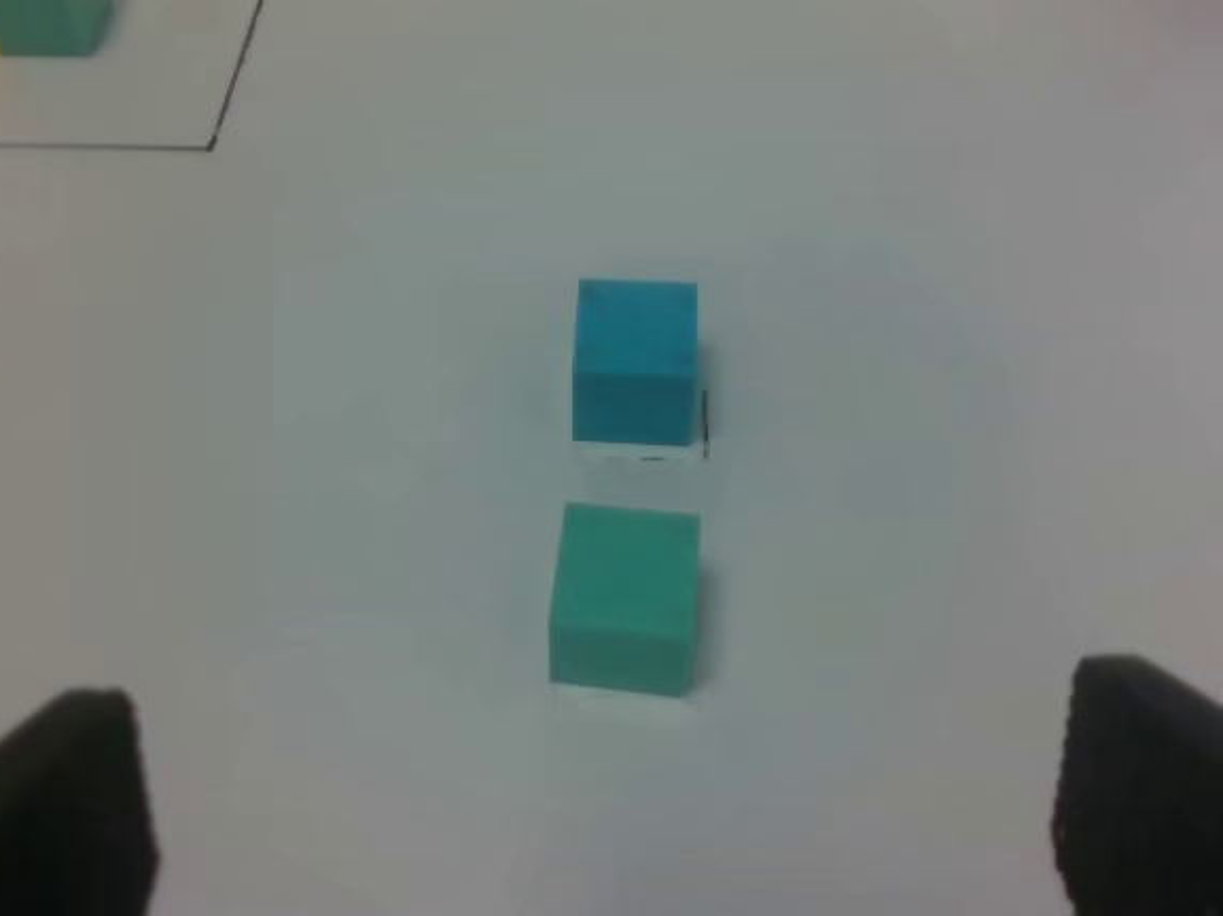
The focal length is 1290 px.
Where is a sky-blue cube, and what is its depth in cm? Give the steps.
Pixel: (636, 353)
Opposite edges: (635, 283), (635, 442)
Apparent span = 442 - 283 = 159 px
Real span ≈ 5.4 cm
Depth = focal length · real span / apparent span = 1290 · 5.4 / 159 = 43.8 cm
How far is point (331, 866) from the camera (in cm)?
35.3
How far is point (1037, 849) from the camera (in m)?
0.355
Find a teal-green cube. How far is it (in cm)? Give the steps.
Pixel: (626, 577)
Opposite edges: (618, 689), (634, 511)
Apparent span = √((634 - 618)² + (689 - 511)²) = 179 px
Real span ≈ 5.2 cm
Depth = focal length · real span / apparent span = 1290 · 5.2 / 179 = 37.5 cm
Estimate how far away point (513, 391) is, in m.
0.456
